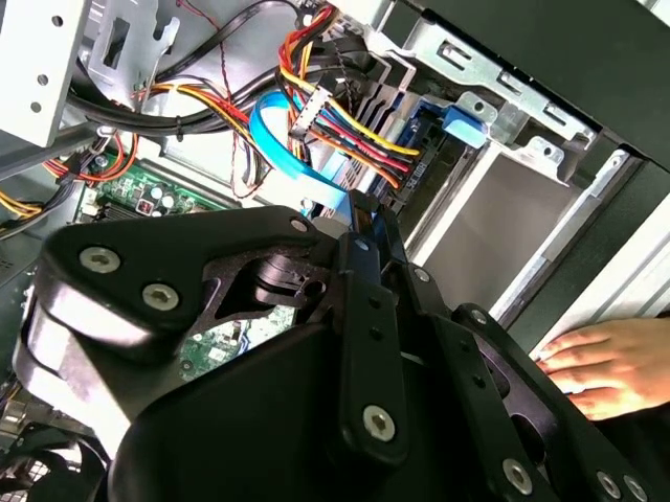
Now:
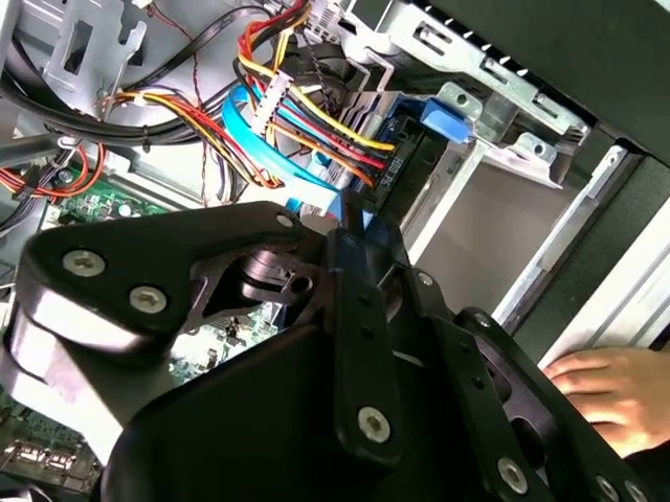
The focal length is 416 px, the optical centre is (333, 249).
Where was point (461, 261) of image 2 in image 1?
[472, 245]
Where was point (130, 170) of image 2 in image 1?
[161, 155]
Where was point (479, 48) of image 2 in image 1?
[496, 62]
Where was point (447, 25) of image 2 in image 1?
[467, 42]
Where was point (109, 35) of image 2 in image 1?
[145, 31]
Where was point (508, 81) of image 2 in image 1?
[522, 93]
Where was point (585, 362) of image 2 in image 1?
[588, 337]
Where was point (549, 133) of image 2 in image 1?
[557, 137]
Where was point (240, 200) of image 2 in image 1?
[263, 183]
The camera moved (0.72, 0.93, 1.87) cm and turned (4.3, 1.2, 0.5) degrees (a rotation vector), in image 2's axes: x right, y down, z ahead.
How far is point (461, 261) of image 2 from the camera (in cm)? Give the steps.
Match in image 1: (472, 245)
Lens distortion: small
With the camera's turn undone = (472, 245) rotated by (-4.3, -1.2, -0.5) degrees = (463, 275)
Disparity in y = 275 - 261 = 14 px
Pixels from centre = 275 - 249 = 26 px
Depth = (focal length · move down - pixels from centre · move ahead) / disparity = (416 · 0.93 - 26 · 1.87) / 14 = (386.88 - 48.62) / 14 = 338.26 / 14 = 24.2 cm
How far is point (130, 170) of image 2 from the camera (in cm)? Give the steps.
Match in image 1: (161, 155)
Lens distortion: small
With the camera's turn undone = (161, 155) rotated by (-4.3, -1.2, -0.5) degrees = (153, 188)
Disparity in x = 153 - 130 = 23 px
Pixels from centre = 153 - 333 = -180 px
Depth = (focal length · move right - pixels from centre · move ahead) / disparity = (416 · 0.72 - (-180) · 1.87) / 23 = (299.52 - (-336.6)) / 23 = 636.12 / 23 = 27.7 cm
